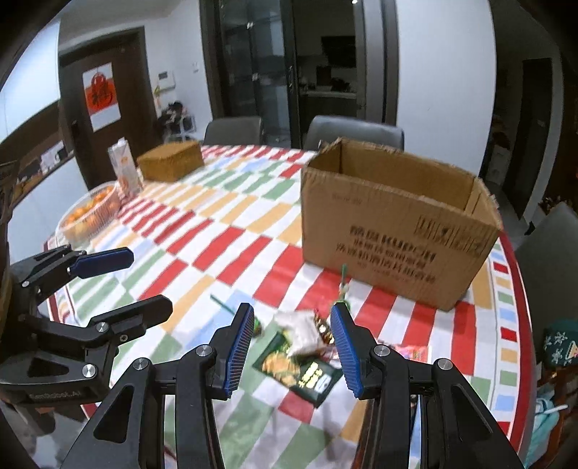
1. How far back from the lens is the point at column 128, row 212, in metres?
0.514 metres.
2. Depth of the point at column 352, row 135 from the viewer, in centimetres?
70.5 centimetres.
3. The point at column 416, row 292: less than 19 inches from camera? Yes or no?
Yes.
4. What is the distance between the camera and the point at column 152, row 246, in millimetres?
389 millimetres.
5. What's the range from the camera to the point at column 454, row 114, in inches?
32.7 inches.
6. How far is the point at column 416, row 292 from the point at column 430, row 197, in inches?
6.0 inches.
